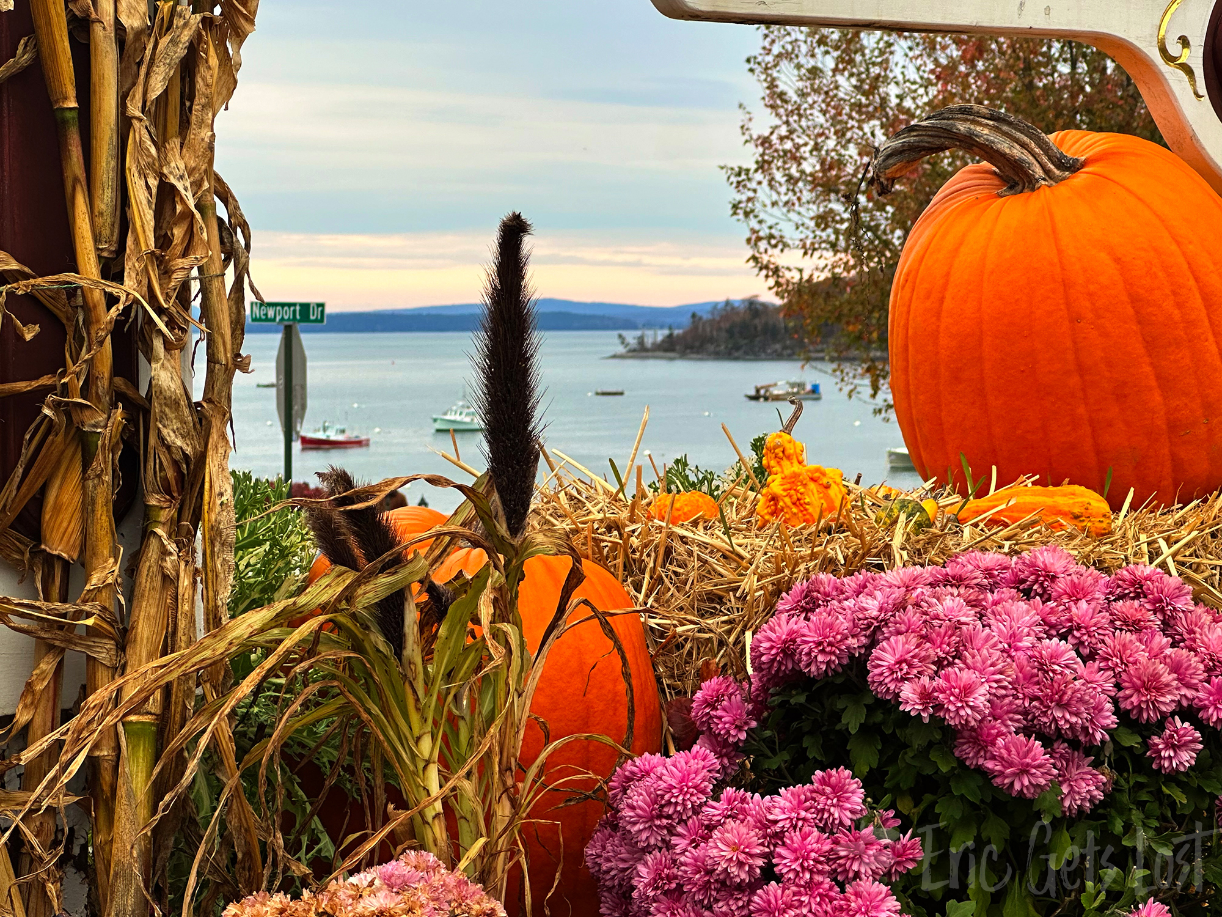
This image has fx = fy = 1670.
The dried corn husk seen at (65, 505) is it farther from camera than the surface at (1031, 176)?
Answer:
Nope
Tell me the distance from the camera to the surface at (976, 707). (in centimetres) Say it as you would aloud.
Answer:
One hundred ninety-five centimetres
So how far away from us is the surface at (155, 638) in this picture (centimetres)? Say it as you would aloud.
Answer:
One hundred ninety-four centimetres
